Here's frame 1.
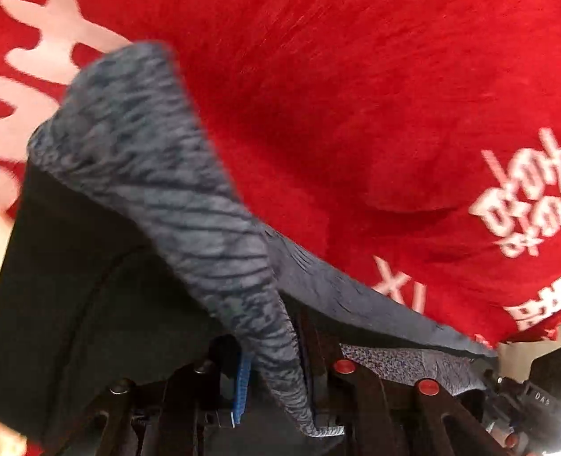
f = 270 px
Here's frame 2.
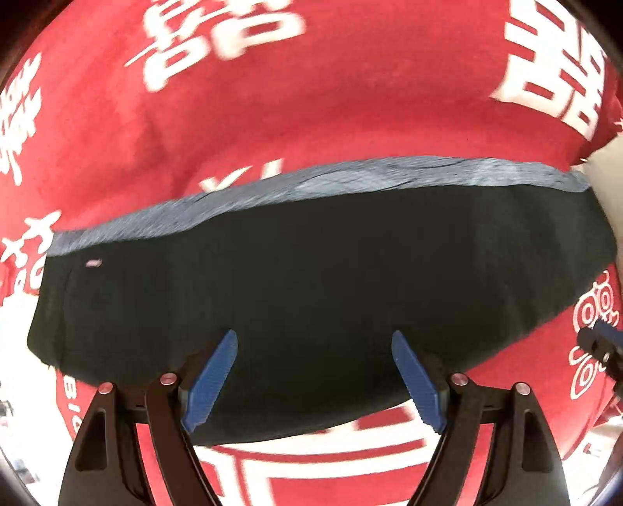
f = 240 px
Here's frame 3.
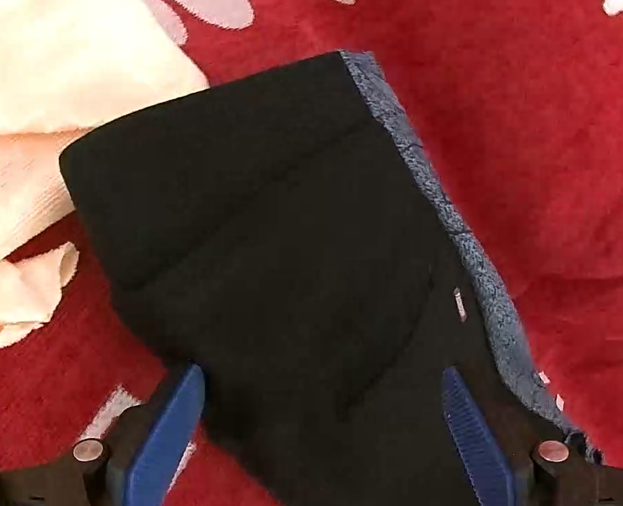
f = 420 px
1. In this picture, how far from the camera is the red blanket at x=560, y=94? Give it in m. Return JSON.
{"value_m": 0.216}
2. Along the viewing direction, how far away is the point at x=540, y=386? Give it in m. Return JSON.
{"value_m": 0.280}
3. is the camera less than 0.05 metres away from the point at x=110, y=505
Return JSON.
{"value": false}
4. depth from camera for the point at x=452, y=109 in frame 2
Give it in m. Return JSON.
{"value_m": 0.172}
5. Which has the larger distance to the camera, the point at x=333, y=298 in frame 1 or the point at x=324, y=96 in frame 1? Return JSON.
{"value": "point at x=333, y=298 in frame 1"}
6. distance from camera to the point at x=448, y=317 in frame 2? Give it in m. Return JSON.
{"value_m": 0.143}
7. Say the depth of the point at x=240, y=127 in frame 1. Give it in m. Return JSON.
{"value_m": 0.186}
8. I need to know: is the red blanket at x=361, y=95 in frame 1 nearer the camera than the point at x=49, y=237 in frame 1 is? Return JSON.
{"value": false}
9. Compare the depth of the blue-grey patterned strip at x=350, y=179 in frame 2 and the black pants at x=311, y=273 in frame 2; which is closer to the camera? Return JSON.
{"value": "black pants"}
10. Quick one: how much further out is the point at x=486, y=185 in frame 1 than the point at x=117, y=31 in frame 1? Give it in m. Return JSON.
{"value_m": 0.056}
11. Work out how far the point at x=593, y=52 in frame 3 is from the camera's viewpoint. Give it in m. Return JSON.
{"value_m": 0.197}
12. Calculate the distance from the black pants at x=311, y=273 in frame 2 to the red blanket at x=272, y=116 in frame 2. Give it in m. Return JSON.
{"value_m": 0.141}
